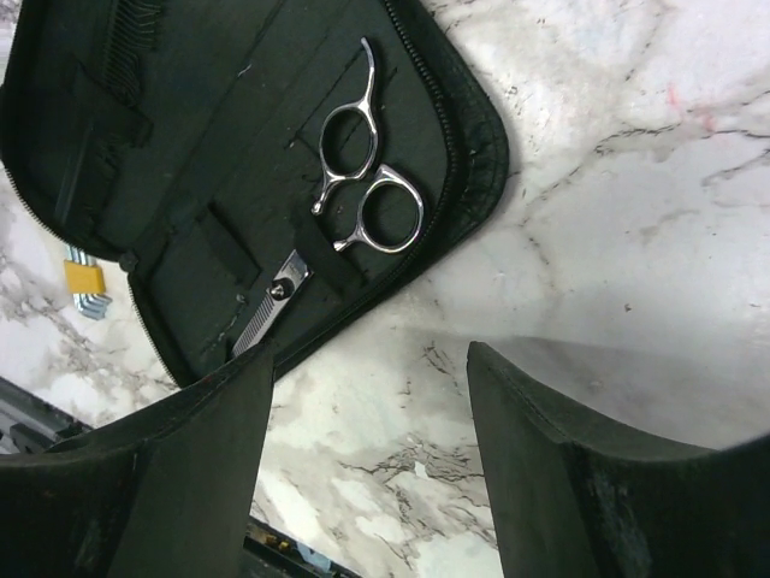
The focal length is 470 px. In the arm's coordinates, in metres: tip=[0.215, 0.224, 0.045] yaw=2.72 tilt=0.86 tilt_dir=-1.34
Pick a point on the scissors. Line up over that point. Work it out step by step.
Scissors: pixel (295, 271)
Spot straight below the gripper: (421, 328)
Gap right in the image ≈ -0.053 m
Gap up in the image ≈ 0.018 m
Image right, in the arm's axes = (cos(yaw), sin(yaw)) = (cos(2.72), sin(2.72)) = (-0.912, 0.409)
Image up, in the arm's axes = (-sin(yaw), cos(yaw)) = (-0.409, -0.912)
Move = gap right × image right + gap up × image up = -0.053 × (-0.912, 0.409) + 0.018 × (-0.409, -0.912) = (0.041, -0.038) m
Goal = tip + move = (0.215, 0.224) + (0.041, -0.038) = (0.256, 0.186) m
Distance to move = √(0.041² + (-0.038)²) = 0.056 m
Lined up already (within 0.02 m)? 0.056 ≥ 0.02, so no
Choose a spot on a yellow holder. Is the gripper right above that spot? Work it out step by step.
Yellow holder: pixel (84, 277)
Spot straight below the gripper: (421, 328)
Gap right in the image ≈ -0.247 m
Gap up in the image ≈ -0.003 m
Image right, in the arm's axes = (cos(yaw), sin(yaw)) = (cos(2.72), sin(2.72)) = (-0.912, 0.409)
Image up, in the arm's axes = (-sin(yaw), cos(yaw)) = (-0.409, -0.912)
Move = gap right × image right + gap up × image up = -0.247 × (-0.912, 0.409) + (-0.003) × (-0.409, -0.912) = (0.226, -0.098) m
Goal = tip + move = (0.215, 0.224) + (0.226, -0.098) = (0.441, 0.126) m
Distance to move = √(0.226² + (-0.098)²) = 0.246 m
Lined up (within 0.02 m)? 0.246 ≥ 0.02, so no
